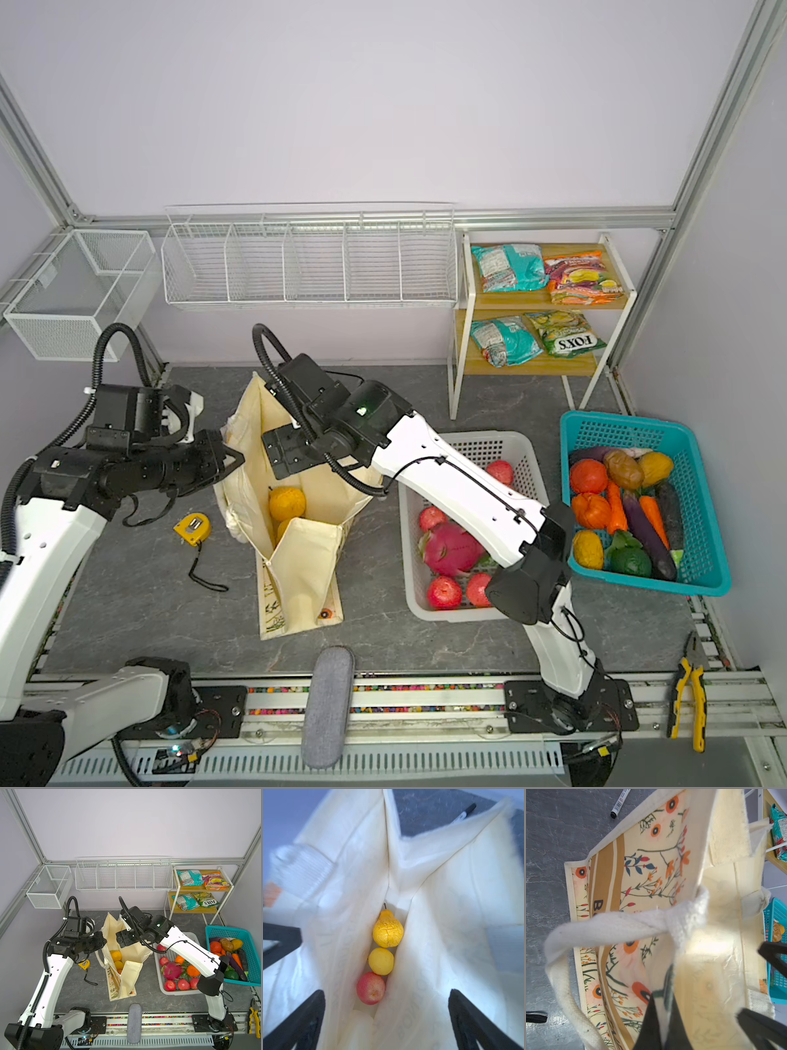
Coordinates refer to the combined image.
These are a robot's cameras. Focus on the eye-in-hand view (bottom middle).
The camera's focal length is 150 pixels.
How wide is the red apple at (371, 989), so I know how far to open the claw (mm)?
60 mm, roughly.
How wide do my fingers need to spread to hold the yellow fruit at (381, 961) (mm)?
59 mm wide.
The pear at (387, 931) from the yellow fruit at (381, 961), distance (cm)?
They're about 6.2 cm apart.
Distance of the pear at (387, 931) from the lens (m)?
The depth is 0.310 m.
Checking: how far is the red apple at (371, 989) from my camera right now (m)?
Depth: 0.297 m.
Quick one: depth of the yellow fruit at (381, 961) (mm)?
Close to 312 mm.
